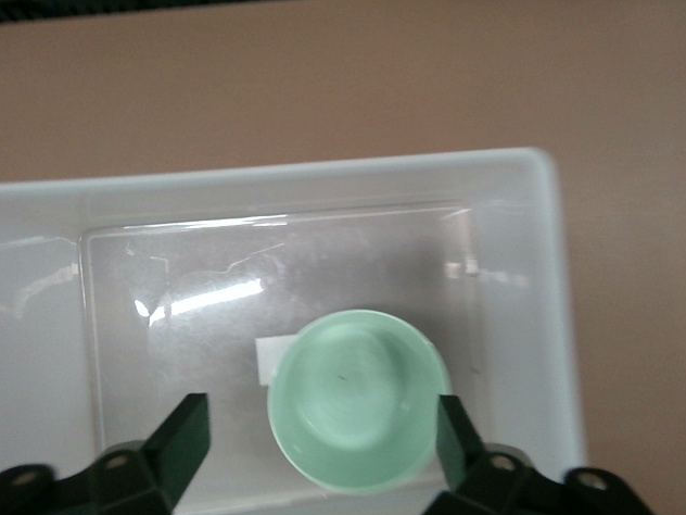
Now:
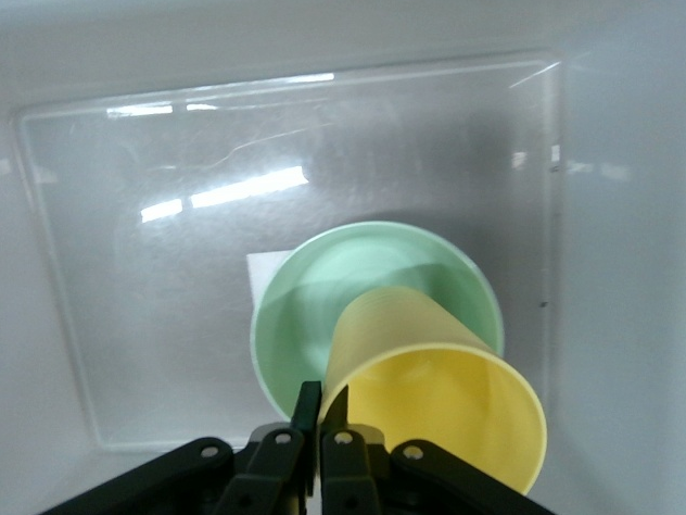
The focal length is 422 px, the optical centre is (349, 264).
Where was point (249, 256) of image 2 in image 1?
[257, 340]
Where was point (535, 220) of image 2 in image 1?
[464, 309]
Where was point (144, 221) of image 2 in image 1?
[176, 313]
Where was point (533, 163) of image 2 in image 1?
[459, 271]
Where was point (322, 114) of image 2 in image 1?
[315, 238]
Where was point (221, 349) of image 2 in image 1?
[230, 417]
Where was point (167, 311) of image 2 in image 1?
[187, 386]
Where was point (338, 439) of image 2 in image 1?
on the gripper
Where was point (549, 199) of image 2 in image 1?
[472, 295]
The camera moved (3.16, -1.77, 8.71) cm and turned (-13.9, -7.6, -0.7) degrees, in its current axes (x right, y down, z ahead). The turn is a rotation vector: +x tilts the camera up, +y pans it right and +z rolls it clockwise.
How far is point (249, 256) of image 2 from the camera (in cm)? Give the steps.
Same point in image 1: (257, 340)
Lens distortion: small
Without the rotation = (257, 340) rotated by (13.9, 7.6, 0.7) degrees = (315, 235)
Disparity in x = 315 - 249 = 66 px
Pixels from centre = 315 - 349 = -34 px
Depth = (focal length * move right - pixels from centre * move ahead) / disparity = (422 * 3.16 - (-34) * 8.71) / 66 = (1333.52 - (-296.14)) / 66 = 1629.66 / 66 = 24.7 cm
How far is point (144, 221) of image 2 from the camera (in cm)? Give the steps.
Same point in image 1: (176, 313)
Lens distortion: small
Without the rotation = (176, 313) rotated by (13.9, 7.6, 0.7) degrees = (238, 208)
Disparity in x = 238 - 144 = 94 px
Pixels from centre = 238 - 349 = -111 px
Depth = (focal length * move right - pixels from centre * move ahead) / disparity = (422 * 3.16 - (-111) * 8.71) / 94 = (1333.52 - (-966.81)) / 94 = 2300.33 / 94 = 24.5 cm
